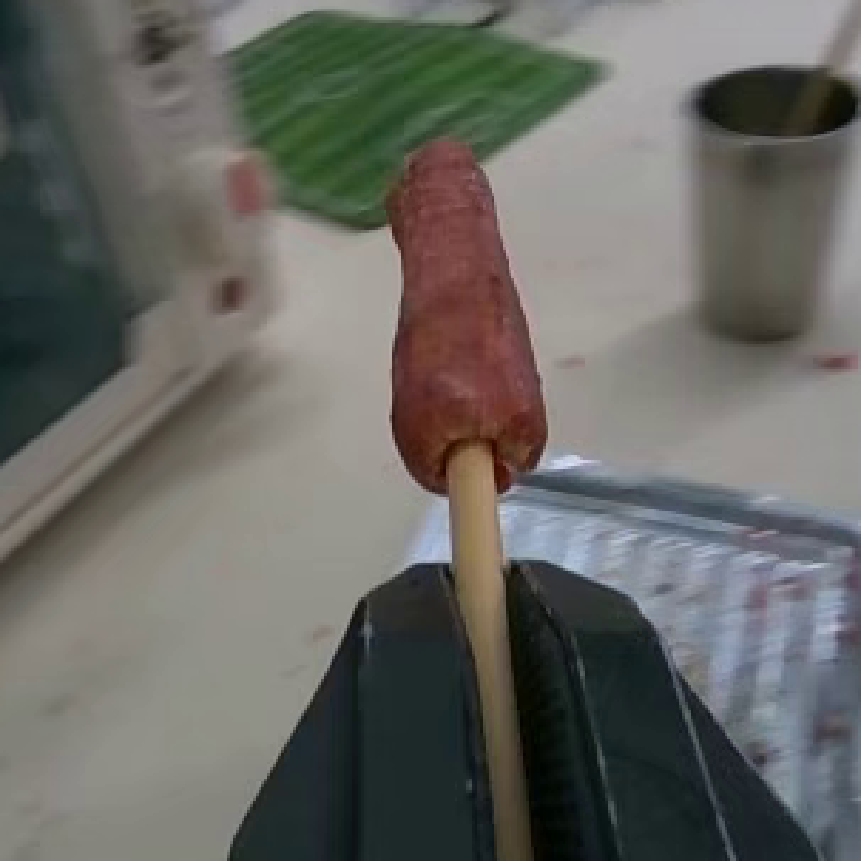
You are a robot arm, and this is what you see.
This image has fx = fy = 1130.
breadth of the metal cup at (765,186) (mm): 51
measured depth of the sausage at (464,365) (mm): 120
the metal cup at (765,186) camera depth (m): 0.365
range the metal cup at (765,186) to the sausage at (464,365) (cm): 28.6
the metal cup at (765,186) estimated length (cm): 9.5
